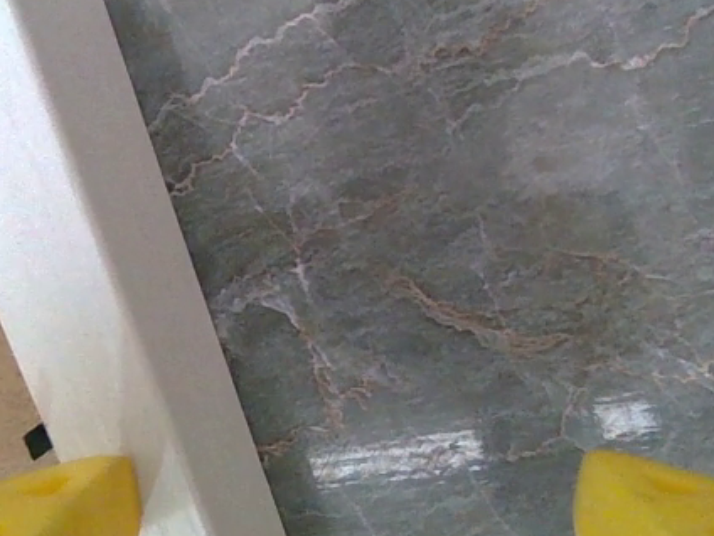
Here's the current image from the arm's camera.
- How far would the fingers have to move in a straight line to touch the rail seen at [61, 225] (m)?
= 0.05
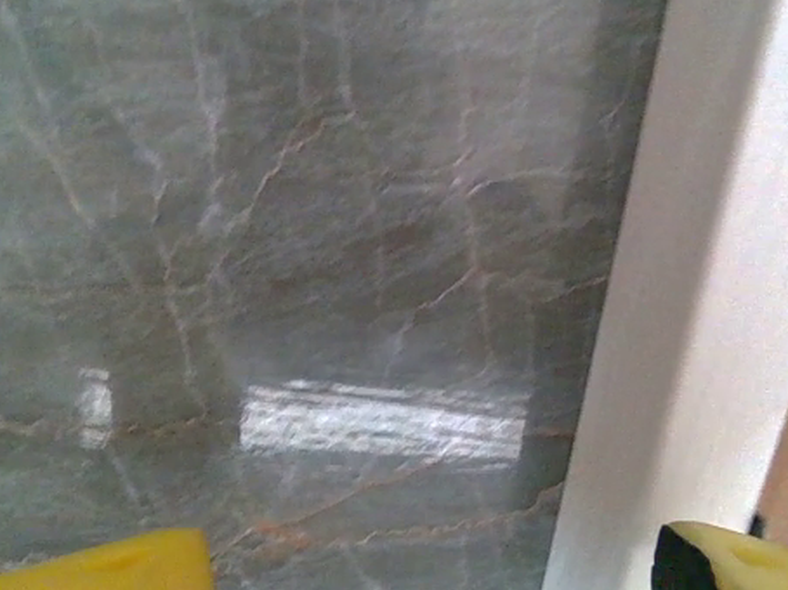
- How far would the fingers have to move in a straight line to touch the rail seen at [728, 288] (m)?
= 0.06
